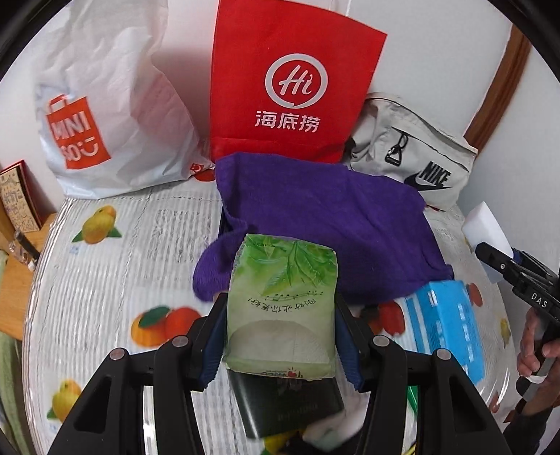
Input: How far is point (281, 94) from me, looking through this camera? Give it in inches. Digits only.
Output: 10.6
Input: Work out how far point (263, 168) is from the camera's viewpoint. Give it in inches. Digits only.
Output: 12.7
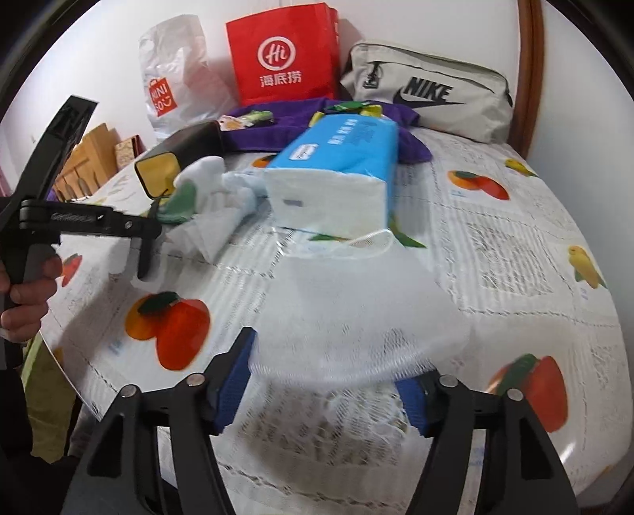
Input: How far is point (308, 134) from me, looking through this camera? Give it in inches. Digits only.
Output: 7.8
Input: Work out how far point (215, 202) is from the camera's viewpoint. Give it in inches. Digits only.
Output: 7.7
